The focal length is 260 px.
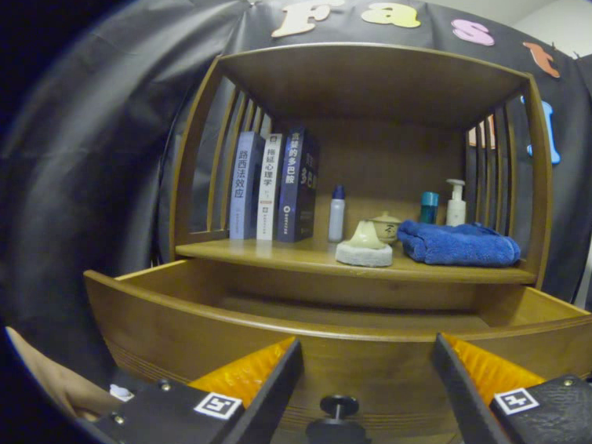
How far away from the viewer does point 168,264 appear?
13.34 inches

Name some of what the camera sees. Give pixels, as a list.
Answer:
- drawer knob (339, 407)
- open drawer (347, 325)

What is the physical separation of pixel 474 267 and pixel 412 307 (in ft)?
0.543

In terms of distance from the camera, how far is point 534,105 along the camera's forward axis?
230mm

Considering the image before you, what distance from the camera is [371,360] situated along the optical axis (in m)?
0.129

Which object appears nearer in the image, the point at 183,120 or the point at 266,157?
the point at 266,157

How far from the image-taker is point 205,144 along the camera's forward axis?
2.546ft

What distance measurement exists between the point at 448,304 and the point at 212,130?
0.862 metres

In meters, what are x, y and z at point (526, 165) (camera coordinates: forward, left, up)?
(0.551, -0.700, 0.240)

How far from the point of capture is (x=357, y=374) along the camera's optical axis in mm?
131

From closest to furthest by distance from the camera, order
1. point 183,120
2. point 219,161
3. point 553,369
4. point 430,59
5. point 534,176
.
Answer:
point 553,369 → point 534,176 → point 430,59 → point 219,161 → point 183,120

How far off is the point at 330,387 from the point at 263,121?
2.197 feet

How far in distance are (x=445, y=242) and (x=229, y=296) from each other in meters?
0.402

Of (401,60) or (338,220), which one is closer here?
(401,60)

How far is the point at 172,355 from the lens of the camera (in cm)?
17.1

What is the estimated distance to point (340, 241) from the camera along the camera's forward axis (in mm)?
568

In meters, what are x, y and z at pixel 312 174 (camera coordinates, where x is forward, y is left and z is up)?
(0.615, -0.036, 0.132)

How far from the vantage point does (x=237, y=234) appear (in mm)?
526
